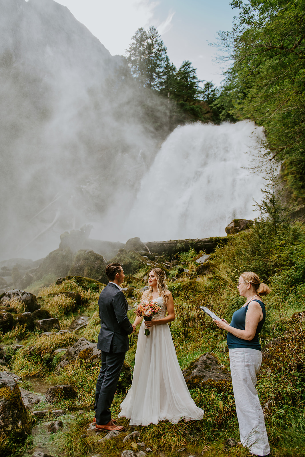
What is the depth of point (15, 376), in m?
4.227
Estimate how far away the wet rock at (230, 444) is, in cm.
253.9
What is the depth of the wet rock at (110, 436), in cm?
276.6
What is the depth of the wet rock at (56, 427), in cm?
286.7
